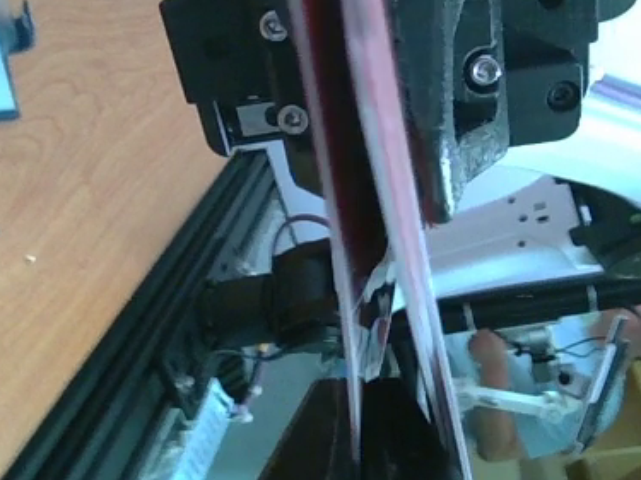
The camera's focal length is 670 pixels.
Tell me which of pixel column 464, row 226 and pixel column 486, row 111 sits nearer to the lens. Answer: pixel column 486, row 111
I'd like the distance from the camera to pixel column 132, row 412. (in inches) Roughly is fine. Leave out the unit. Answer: 19
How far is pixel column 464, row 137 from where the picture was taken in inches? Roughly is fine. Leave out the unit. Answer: 5
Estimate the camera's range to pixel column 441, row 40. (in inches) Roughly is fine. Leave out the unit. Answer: 4
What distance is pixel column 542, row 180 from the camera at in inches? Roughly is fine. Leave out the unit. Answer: 19
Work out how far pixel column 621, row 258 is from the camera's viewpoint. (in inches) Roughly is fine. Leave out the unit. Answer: 17
